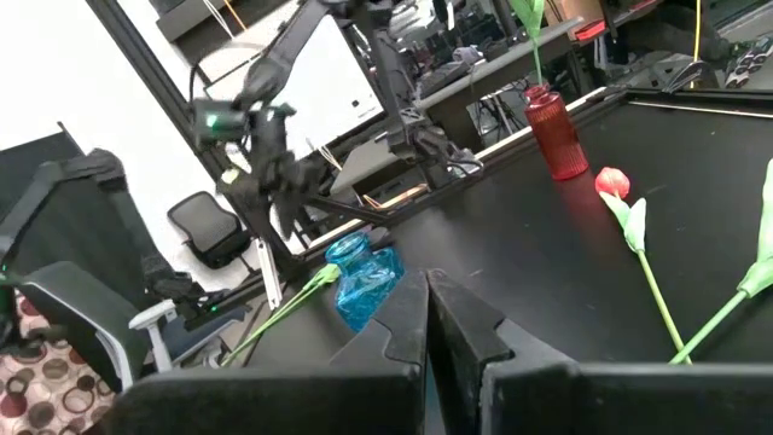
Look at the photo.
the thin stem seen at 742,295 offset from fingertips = 21.9 cm to the right / 8.2 cm down / 12.8 cm forward
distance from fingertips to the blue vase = 27.7 cm
